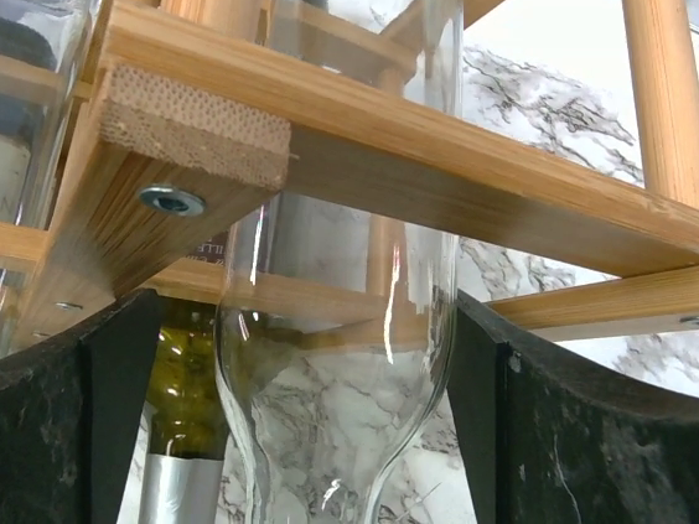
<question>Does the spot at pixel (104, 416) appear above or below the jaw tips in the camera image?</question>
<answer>below</answer>
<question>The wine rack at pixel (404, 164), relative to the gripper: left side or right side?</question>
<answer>right</answer>
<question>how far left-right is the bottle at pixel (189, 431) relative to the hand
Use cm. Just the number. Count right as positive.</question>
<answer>-4.2</answer>
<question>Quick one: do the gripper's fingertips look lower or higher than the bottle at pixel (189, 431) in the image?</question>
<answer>higher</answer>
